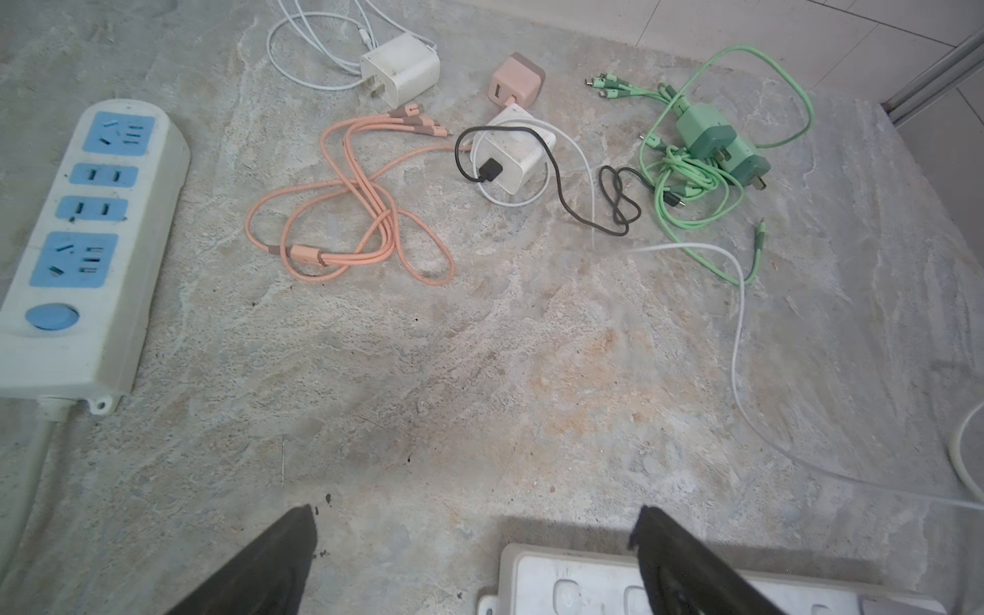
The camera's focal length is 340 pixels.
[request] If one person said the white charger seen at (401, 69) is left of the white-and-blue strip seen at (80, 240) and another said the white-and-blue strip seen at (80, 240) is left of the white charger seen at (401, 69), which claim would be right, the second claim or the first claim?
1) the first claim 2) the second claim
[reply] 2
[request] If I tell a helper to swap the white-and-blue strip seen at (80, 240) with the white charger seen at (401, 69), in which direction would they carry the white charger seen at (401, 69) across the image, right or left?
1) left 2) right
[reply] 1
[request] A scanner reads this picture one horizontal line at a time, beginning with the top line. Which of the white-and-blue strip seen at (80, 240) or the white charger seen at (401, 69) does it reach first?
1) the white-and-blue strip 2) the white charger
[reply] 2
